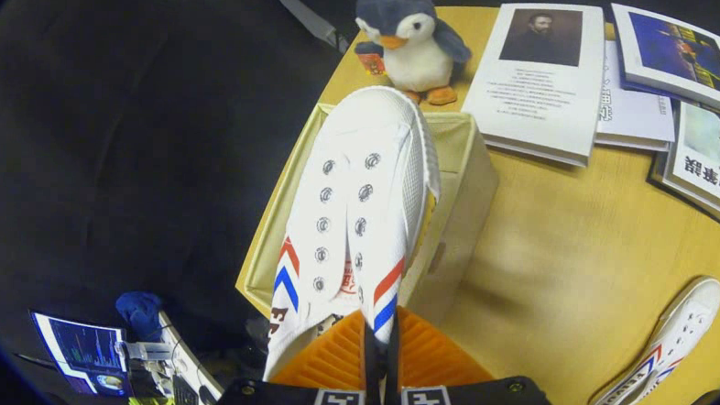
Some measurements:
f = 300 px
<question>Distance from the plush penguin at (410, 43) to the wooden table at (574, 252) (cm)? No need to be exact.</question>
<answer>About 37 cm.</answer>
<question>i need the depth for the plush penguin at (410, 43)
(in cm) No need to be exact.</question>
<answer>About 32 cm.</answer>
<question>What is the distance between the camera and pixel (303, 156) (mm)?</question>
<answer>About 358 mm.</answer>
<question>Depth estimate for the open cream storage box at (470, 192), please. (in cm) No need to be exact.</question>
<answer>About 26 cm.</answer>
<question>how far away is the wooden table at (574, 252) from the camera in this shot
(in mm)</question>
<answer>About 281 mm.</answer>
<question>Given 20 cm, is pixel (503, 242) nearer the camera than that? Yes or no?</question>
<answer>No.</answer>
